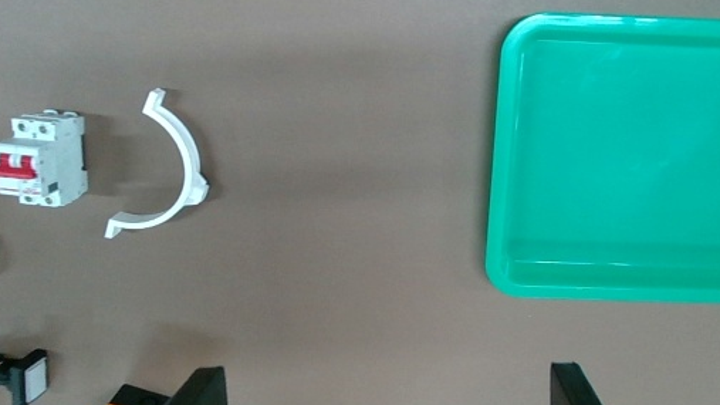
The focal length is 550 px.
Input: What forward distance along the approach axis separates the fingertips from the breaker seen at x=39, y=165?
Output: 11.5 in more.
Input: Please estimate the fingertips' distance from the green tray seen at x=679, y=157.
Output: I estimate 17.3 in.
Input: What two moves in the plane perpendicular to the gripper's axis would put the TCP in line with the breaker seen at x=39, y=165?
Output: Shift 12.0 in to the left and 1.3 in up.
